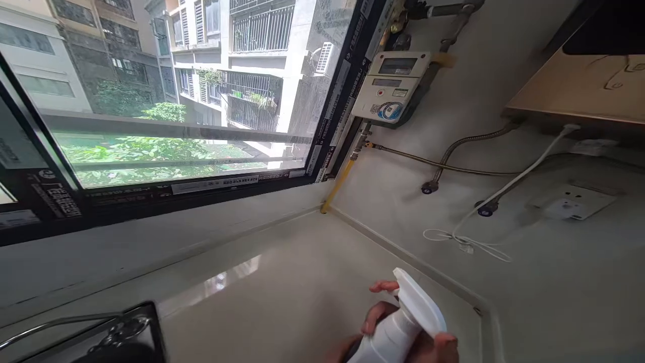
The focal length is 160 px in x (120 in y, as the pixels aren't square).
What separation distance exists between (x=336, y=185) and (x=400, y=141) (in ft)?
1.265

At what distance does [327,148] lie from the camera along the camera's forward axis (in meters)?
0.658

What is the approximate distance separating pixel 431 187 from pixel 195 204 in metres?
0.720

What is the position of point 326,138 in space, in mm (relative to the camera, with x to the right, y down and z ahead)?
(-4, -220, 645)

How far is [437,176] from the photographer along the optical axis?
1.770ft

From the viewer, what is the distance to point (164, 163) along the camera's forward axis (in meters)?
4.877

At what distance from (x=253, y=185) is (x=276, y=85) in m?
4.954

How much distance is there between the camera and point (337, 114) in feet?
1.931

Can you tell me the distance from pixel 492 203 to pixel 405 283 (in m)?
0.464

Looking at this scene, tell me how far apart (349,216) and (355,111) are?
23.52 inches

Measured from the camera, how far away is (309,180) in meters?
0.719

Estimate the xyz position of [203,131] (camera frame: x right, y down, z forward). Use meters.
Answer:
(-0.286, -0.152, 0.380)

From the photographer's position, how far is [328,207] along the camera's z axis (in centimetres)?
89.3

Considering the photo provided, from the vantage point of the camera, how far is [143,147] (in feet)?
14.337

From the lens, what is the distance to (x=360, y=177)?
75.7 cm

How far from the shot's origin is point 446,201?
57.3cm

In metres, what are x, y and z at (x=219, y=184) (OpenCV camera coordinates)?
(-0.318, 0.012, 0.482)
